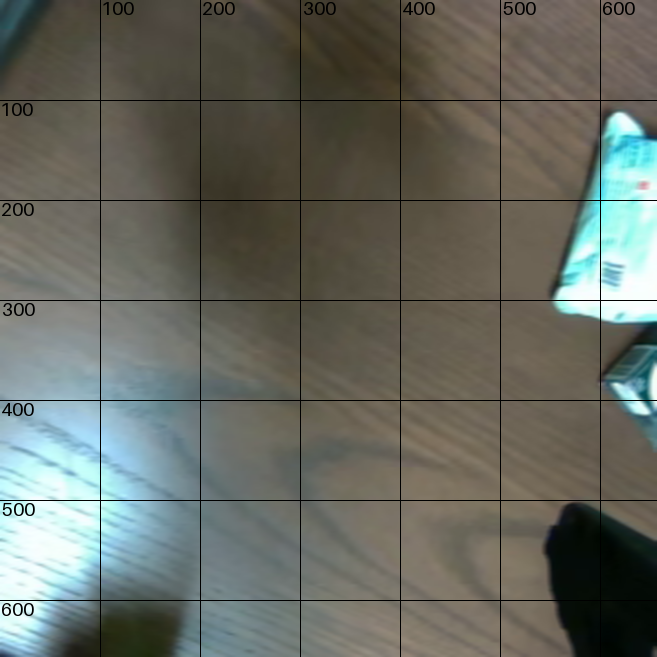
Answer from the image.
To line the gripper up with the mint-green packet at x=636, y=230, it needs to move 8.6 inches to the right.
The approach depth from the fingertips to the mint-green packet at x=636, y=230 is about 10.3 inches.
